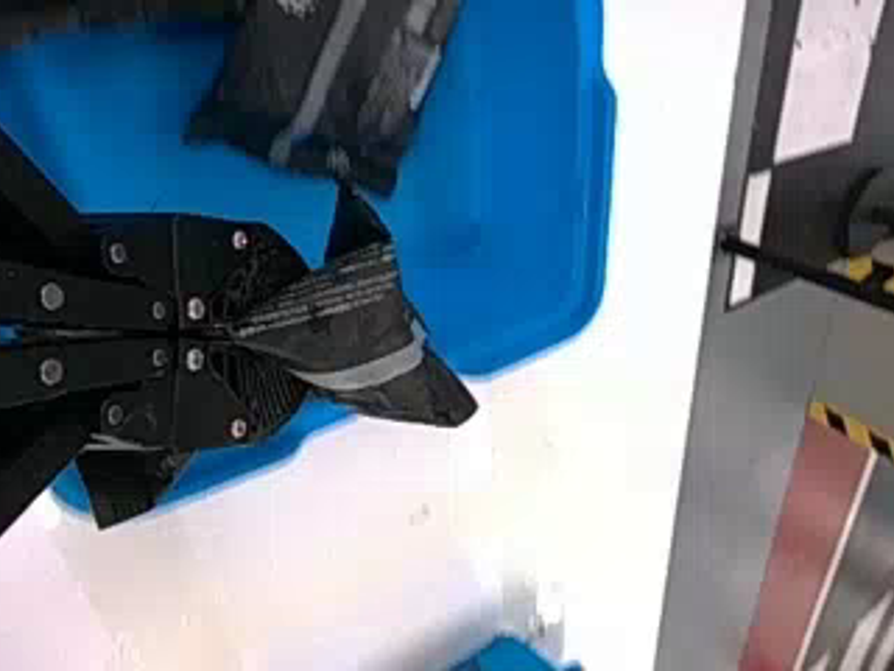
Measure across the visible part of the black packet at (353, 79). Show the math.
Real span ≈ 7.4 cm
Endpoints: (234, 45), (422, 99)
Apparent span = √((422 − 234)² + (99 − 45)²) = 196 px
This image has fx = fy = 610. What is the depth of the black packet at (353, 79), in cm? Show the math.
Depth = focal length × real span / apparent span = 610 × 7.4 / 196 = 23.0 cm
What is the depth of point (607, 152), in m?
0.266
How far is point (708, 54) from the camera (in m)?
0.379
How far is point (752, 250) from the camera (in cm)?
165.5
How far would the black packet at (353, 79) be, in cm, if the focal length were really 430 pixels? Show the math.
Depth = focal length × real span / apparent span = 430 × 7.4 / 196 = 16.2 cm
